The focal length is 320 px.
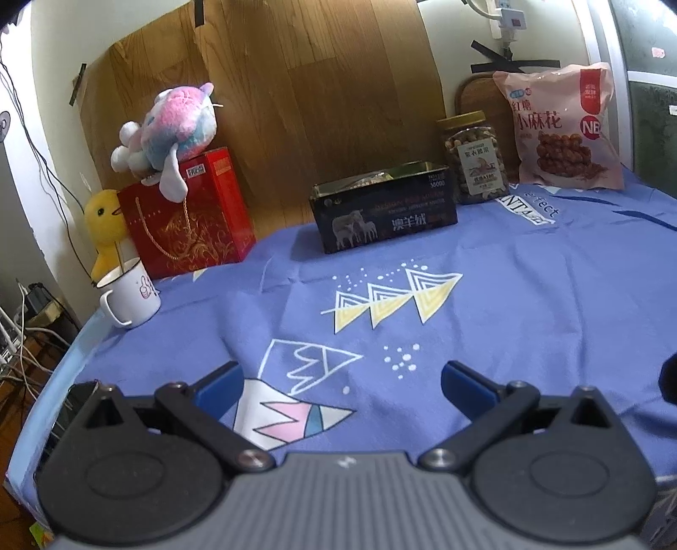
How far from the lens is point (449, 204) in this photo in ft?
1.37

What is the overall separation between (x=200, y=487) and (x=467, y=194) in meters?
0.54

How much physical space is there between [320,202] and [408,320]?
0.21m

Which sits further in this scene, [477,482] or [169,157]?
[169,157]

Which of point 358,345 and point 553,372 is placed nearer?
point 553,372

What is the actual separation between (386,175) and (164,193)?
1.188 ft

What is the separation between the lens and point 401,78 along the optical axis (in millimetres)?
461

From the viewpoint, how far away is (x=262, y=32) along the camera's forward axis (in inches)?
15.88

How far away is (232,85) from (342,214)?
0.34m

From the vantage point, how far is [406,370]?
0.23 meters

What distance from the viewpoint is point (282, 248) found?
0.50 meters

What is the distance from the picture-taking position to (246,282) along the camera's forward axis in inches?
16.29

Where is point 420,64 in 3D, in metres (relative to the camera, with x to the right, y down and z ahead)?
(0.134, -0.404, 0.446)

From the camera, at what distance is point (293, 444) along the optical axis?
196 mm

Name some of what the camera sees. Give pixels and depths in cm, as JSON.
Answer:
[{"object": "blue-clothed desk", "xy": [528, 296], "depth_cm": 25.2}, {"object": "nut jar", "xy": [475, 159], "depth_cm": 45.1}, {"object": "open black tin", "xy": [382, 216], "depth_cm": 42.2}]

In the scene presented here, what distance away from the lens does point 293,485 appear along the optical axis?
5.2 cm

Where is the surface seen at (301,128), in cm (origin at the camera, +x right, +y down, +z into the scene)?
(-8.1, -29.3, 51.2)
